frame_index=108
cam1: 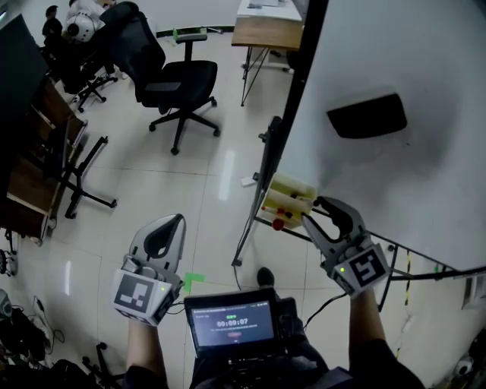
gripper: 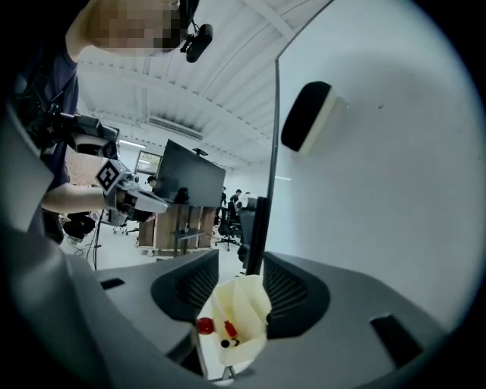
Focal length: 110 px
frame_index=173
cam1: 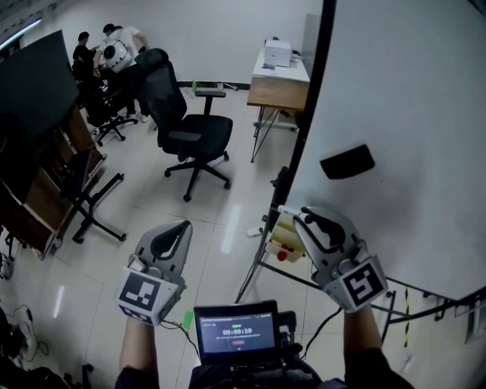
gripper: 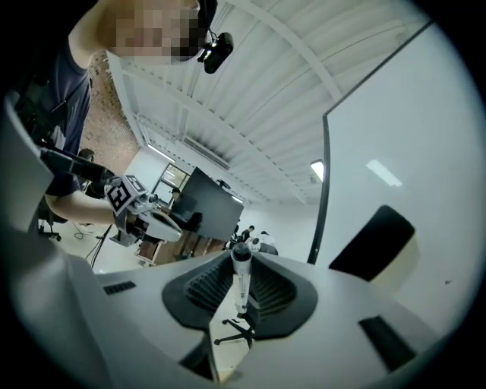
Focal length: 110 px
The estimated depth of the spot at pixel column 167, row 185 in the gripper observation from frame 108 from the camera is 1.16 meters.
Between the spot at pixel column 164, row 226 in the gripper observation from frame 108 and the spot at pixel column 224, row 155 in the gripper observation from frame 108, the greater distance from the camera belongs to the spot at pixel column 224, row 155 in the gripper observation from frame 108.
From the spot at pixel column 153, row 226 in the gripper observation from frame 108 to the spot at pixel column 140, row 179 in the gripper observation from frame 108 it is 3.31 meters.
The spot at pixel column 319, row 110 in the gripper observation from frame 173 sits 1.17 meters from the camera.
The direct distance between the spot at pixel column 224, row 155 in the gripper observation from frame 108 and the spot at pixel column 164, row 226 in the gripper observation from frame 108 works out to 3.23 meters.
